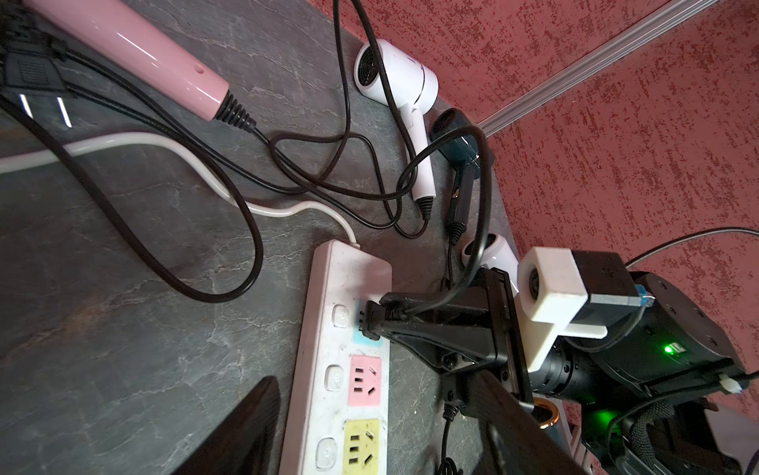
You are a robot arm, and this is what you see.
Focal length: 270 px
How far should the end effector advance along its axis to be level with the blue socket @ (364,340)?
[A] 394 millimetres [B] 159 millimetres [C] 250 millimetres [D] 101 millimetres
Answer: D
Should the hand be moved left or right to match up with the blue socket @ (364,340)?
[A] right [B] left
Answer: B
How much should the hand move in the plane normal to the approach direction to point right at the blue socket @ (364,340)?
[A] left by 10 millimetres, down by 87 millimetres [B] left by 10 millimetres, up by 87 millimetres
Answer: A
